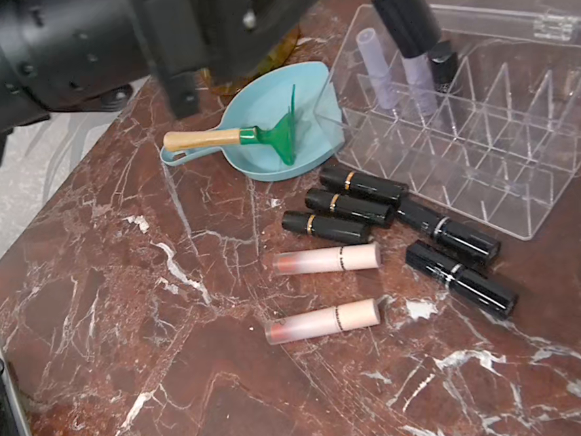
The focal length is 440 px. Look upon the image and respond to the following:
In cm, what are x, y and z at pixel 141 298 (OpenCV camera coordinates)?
(-16.8, 8.3, 47.1)

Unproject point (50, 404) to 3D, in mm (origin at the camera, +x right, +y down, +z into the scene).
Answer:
(-267, 192, 455)

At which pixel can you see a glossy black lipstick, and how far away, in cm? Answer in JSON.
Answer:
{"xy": [405, 11], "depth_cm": 21.1}

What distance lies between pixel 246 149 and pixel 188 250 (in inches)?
5.05

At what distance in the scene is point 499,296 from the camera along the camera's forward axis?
320 millimetres

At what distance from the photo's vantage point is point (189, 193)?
0.520m

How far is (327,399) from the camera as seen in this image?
34.7 centimetres

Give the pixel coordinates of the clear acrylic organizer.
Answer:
(513, 168)

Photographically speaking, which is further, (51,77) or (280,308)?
(280,308)

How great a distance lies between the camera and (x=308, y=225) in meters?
0.407

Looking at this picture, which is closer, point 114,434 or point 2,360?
point 114,434

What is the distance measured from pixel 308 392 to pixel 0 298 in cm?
49.1

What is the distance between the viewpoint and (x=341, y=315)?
35.6cm

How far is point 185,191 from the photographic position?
52.5 cm

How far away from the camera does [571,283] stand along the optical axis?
325 millimetres

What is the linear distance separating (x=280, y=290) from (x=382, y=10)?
0.828 feet

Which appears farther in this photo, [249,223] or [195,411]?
[249,223]

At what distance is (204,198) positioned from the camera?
50.5cm

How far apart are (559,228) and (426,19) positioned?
0.201m
